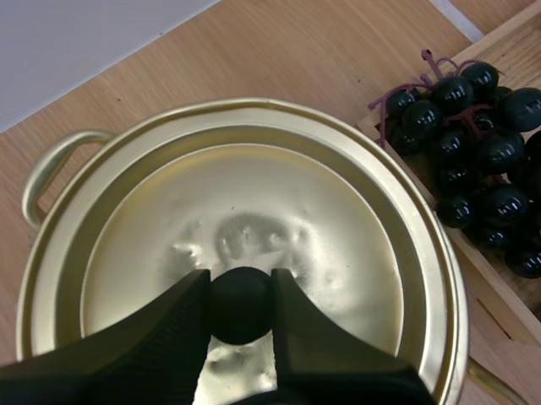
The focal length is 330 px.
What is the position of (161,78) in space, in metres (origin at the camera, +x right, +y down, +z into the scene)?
(-0.084, -0.090, 0.237)

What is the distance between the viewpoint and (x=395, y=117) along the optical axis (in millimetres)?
191

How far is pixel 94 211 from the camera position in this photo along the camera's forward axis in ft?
0.444

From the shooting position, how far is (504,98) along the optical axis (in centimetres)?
16.2

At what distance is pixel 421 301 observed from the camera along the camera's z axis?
0.445 feet

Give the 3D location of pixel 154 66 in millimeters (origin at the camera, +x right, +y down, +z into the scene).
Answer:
(-89, -99, 239)

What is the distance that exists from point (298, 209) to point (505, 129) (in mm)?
113

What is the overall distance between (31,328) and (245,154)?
10.8cm

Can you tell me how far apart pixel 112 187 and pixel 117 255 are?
0.029m

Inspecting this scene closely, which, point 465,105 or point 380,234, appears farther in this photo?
point 465,105

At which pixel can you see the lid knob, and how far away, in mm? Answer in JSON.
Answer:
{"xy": [242, 317], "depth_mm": 114}

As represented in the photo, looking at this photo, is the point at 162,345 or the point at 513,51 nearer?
the point at 162,345

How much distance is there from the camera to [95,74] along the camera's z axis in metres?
0.235

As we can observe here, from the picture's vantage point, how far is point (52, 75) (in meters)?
0.237

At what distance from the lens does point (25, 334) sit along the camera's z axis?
0.405 feet

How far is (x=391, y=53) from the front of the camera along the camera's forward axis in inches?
9.46

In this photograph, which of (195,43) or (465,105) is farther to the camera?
(195,43)

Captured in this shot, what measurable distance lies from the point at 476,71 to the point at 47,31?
0.974 ft
